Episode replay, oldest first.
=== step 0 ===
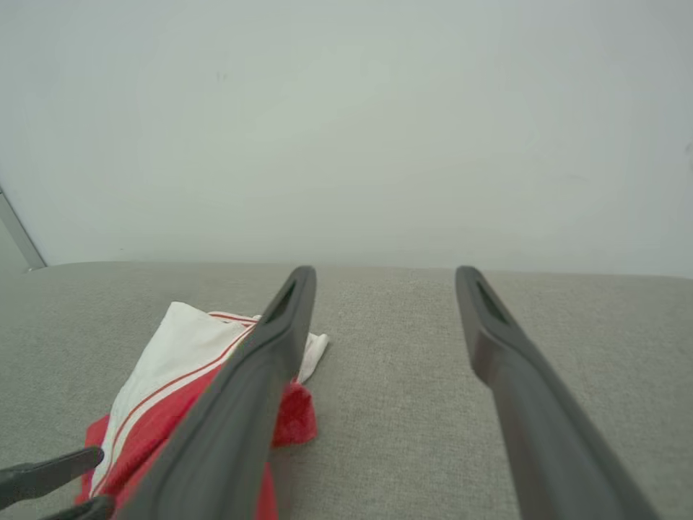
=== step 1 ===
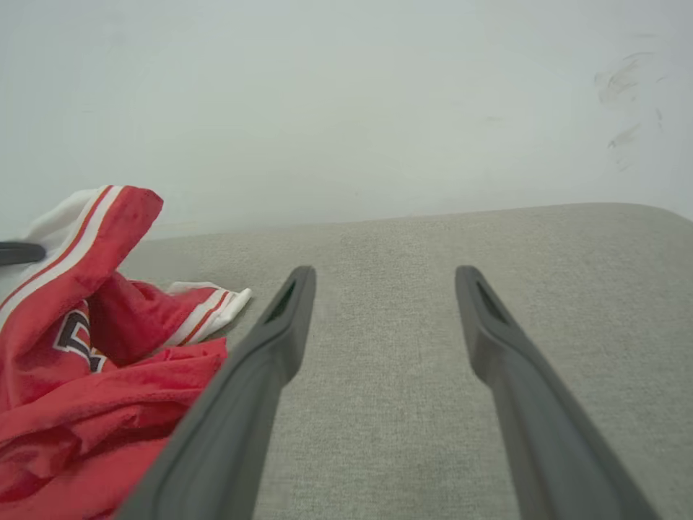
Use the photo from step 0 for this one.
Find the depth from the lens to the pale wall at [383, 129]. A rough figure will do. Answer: I'd estimate 55 centimetres.
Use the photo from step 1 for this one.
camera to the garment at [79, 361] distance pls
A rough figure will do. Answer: Close to 22 centimetres.
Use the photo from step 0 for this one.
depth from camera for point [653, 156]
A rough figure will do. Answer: 46 centimetres or so.
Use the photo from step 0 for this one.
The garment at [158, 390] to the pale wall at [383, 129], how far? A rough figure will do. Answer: approx 47 centimetres
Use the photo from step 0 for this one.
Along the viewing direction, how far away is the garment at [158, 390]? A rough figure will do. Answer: Its depth is about 22 centimetres.
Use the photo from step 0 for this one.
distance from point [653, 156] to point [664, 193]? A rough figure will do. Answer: Just about 6 centimetres.
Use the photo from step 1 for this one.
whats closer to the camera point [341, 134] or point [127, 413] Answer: That's point [127, 413].
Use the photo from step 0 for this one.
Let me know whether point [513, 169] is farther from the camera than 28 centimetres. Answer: yes
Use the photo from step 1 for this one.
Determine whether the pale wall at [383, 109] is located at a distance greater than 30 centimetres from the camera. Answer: yes
